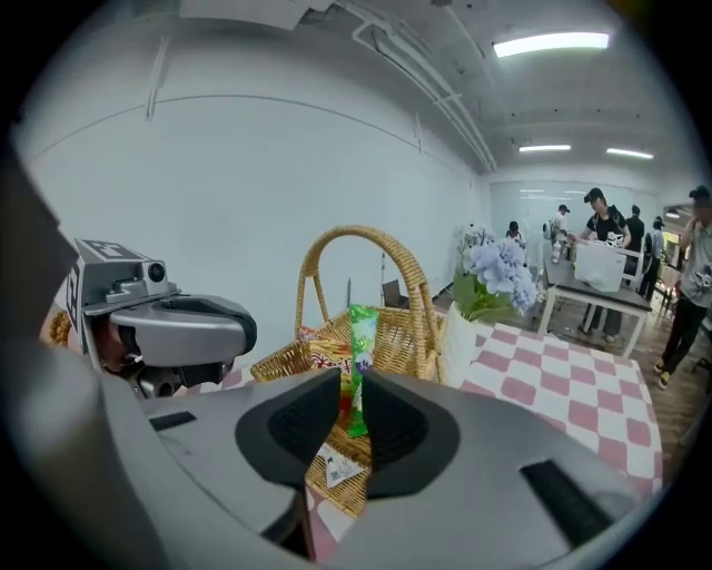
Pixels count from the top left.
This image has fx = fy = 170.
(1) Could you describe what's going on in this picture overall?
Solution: A gripper with black fingertips is in front of a woven basket holding snack packets, with a vase of flowers nearby on a checked tablecloth. Another gripper-like device is on the left. In the background of the large white room, several people stand around, one of them by a table with a pale container on it.
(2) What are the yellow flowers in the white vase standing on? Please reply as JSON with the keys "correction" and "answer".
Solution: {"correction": "The flowers are pale blue-purple, not yellow.", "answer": "a table with a checked cloth"}
(3) The wicker basket @ x=389, y=333 is less than 43 cm from camera, true? Return a boolean.
Solution: True
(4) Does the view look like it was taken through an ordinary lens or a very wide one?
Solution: It looks like a very wide fisheye lens, with curved lines and dark corners.
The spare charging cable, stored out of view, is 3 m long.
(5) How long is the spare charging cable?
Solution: 3 m long
